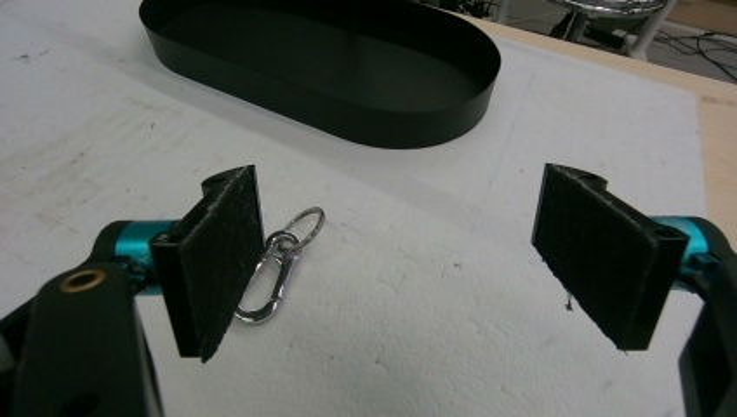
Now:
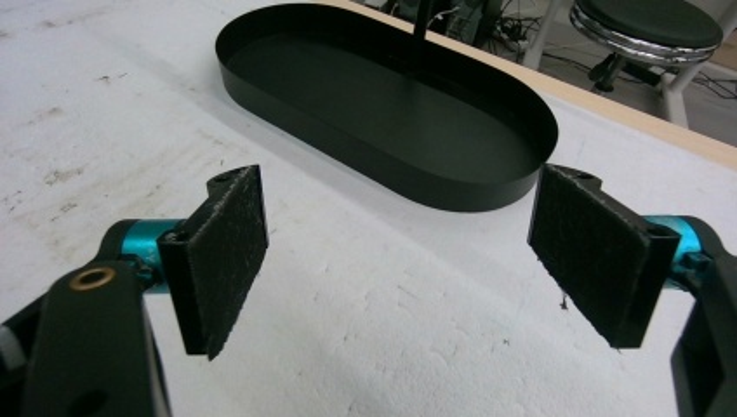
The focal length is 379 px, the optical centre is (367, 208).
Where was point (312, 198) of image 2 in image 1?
[249, 150]
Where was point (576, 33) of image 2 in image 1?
[539, 2]
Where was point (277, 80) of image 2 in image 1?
[212, 45]
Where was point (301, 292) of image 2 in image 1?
hidden
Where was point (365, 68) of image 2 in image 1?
[306, 27]
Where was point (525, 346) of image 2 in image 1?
[478, 267]
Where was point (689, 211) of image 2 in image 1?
[641, 128]
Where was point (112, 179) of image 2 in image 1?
[30, 151]
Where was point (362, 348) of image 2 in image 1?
[303, 286]
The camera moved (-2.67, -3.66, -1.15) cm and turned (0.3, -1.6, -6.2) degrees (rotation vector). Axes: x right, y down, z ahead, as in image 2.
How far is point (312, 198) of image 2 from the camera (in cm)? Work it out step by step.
In image 1: (249, 150)
Lens distortion: small
Corrected for the turn = (249, 150) rotated by (-0.3, 1.6, 6.2) degrees = (267, 141)
Disparity in y = 141 − 198 = -57 px
Pixels from centre = 141 − 208 = -67 px
Depth = (focal length × move down − pixels from centre × move ahead) / disparity = (379 × (-3.66) − (-67) × (-1.15)) / (-57) = (-1387.14 − 77.05) / (-57) = -1464.19 / (-57) = 25.7 cm
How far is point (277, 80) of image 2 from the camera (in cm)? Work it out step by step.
In image 1: (212, 45)
Lens distortion: small
Corrected for the turn = (212, 45) rotated by (-0.3, 1.6, 6.2) degrees = (243, 34)
Disparity in y = 34 − 80 = -46 px
Pixels from centre = 34 − 208 = -174 px
Depth = (focal length × move down − pixels from centre × move ahead) / disparity = (379 × (-3.66) − (-174) × (-1.15)) / (-46) = (-1387.14 − 200.1) / (-46) = -1587.24 / (-46) = 34.5 cm
